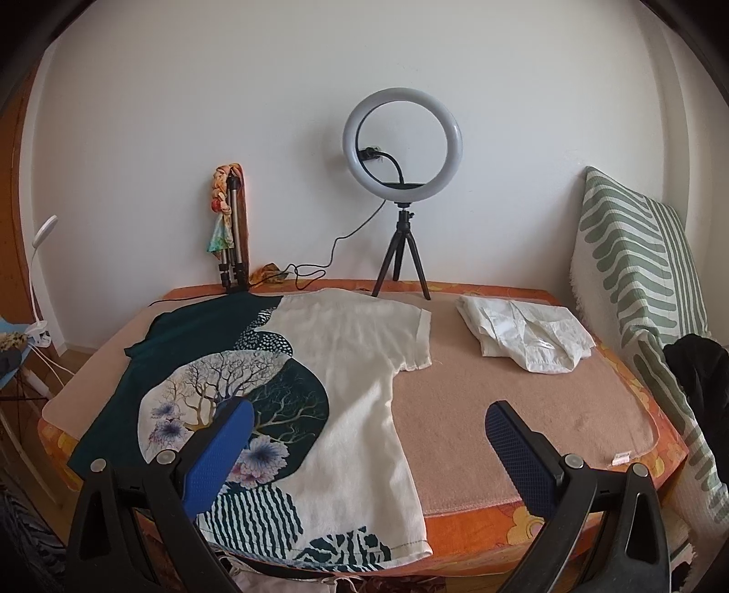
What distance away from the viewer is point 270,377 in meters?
0.355

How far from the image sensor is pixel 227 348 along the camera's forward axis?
0.412 meters

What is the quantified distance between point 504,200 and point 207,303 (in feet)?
2.394

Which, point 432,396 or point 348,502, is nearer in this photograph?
point 348,502

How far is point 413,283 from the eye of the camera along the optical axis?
0.679m

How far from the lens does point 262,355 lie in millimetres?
401

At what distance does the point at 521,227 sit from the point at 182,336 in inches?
31.38

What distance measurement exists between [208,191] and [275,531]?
0.715 meters

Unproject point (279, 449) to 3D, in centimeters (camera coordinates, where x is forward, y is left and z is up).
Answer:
(25.5, 9.2, -13.7)

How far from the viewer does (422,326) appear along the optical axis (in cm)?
47.0

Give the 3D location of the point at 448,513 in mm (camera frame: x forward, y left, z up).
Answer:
(197, -70, -175)

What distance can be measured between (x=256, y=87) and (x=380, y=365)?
665mm

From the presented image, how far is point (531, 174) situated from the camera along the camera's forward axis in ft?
1.789

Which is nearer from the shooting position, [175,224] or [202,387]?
[202,387]

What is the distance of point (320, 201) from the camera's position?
60.2 cm

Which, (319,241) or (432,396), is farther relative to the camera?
(319,241)

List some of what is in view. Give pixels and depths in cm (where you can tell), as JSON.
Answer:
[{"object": "folded white garment", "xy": [524, 335], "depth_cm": 41.1}, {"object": "scarf", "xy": [220, 235], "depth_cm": 56.9}, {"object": "table", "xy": [524, 402], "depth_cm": 31.4}, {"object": "striped pillow", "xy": [638, 274]}, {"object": "tripod", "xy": [403, 226], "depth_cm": 54.8}, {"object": "T-shirt", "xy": [356, 365], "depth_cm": 37.6}]

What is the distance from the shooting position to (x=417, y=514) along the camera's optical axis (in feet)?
0.620
